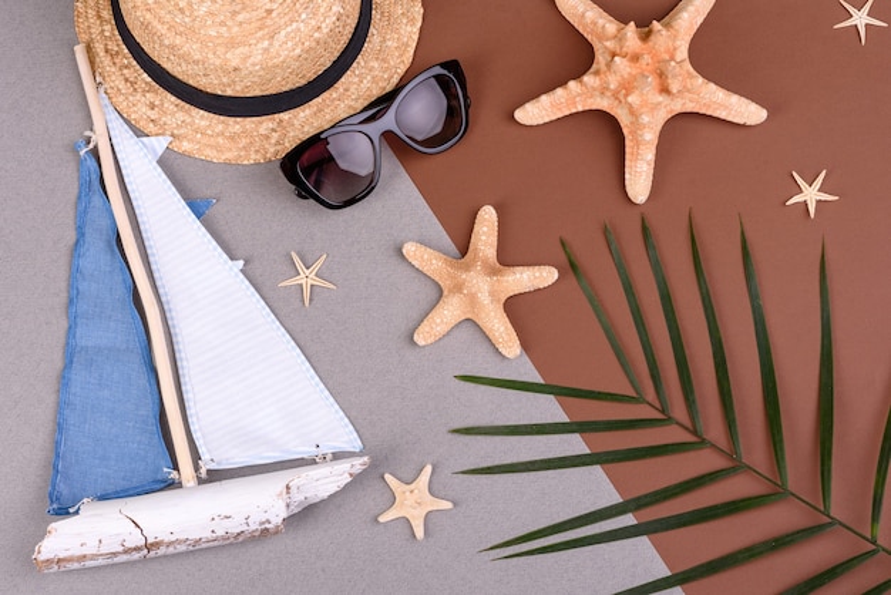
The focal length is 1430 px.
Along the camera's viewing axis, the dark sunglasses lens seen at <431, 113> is 103 cm out.
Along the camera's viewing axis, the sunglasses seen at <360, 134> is 102 cm out.
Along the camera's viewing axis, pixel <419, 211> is 107 cm out.
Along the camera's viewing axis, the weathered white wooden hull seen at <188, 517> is 100 cm out.
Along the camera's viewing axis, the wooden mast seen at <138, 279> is 104 cm out.
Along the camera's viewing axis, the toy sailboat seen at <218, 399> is 104 cm out.
